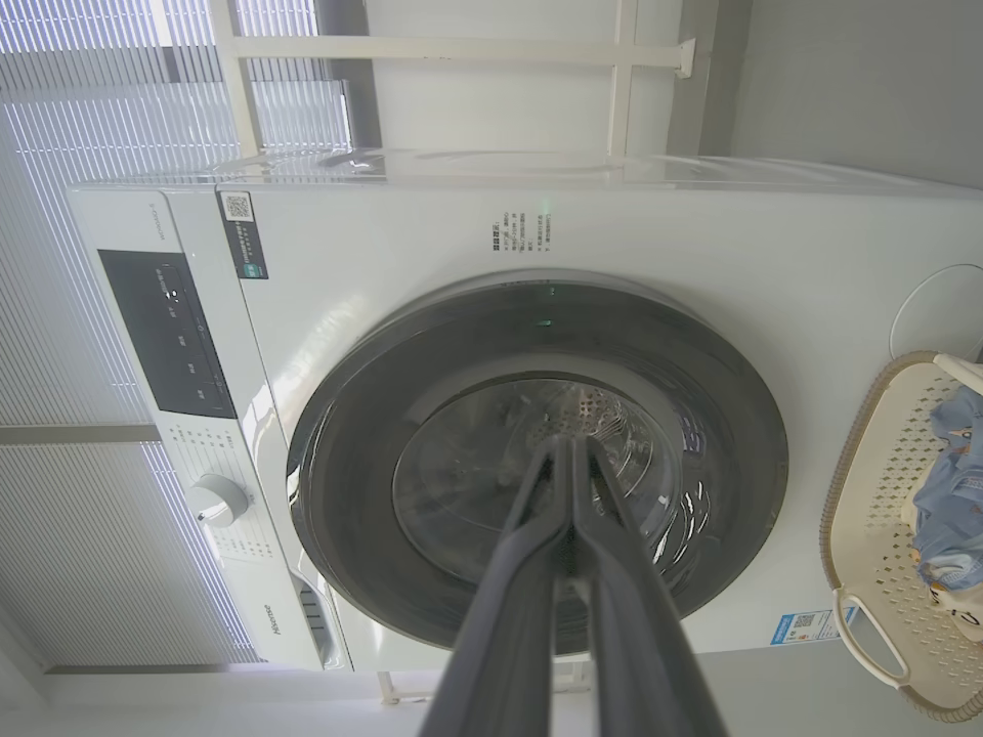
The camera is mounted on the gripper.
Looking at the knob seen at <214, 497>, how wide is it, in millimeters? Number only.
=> 56
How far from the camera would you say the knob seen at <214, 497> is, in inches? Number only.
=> 19.5
